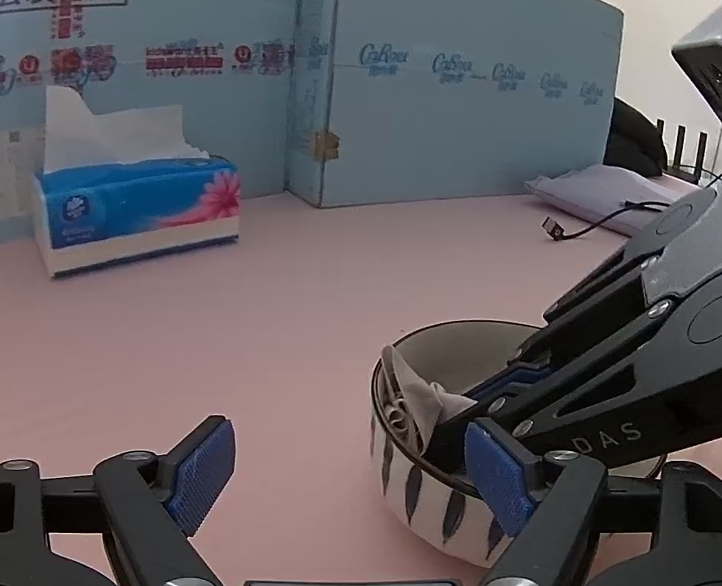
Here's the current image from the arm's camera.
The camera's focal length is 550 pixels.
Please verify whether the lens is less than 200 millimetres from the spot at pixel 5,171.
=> No.
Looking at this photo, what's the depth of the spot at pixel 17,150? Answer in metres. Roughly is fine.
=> 0.37 metres.
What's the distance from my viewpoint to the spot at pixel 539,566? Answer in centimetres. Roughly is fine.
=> 6 centimetres.
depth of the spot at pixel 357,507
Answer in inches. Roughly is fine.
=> 8 inches.
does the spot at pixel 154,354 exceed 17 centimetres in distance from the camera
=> Yes.
